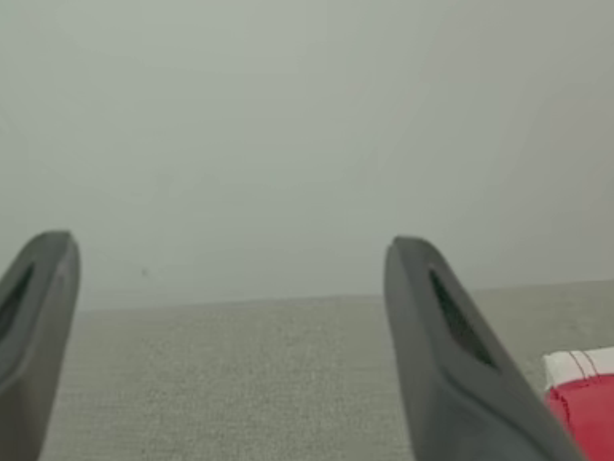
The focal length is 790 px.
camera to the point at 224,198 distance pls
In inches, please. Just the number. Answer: 26.3
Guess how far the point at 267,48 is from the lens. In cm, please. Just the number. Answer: 61.6
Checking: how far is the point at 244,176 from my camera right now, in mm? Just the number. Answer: 660
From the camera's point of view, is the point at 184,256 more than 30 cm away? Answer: Yes
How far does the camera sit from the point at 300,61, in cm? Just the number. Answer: 61.9
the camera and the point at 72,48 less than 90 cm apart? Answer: Yes
